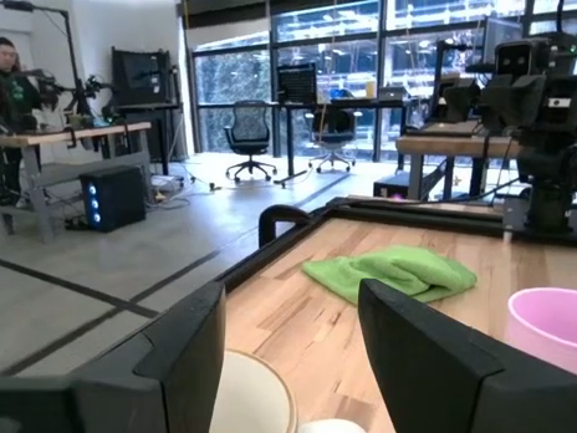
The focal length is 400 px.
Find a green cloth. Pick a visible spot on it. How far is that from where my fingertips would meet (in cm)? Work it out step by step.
Where the fingertips would meet: pixel (290, 298), depth ≈ 11.0 cm
Green cloth: pixel (424, 274), depth ≈ 47.1 cm
Forward = object depth − fingertip depth = 47.1 − 11.0 = 36.1 cm
Right of the fingertips ≈ 19.1 cm
Down from the fingertips ≈ 3.5 cm
Distance = √(forward² + right² + down²) = √(36.1² + 19.1² + 3.5²) = 41.0 cm
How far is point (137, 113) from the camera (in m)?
4.253
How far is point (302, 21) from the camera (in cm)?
481.0
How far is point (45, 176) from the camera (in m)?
3.235
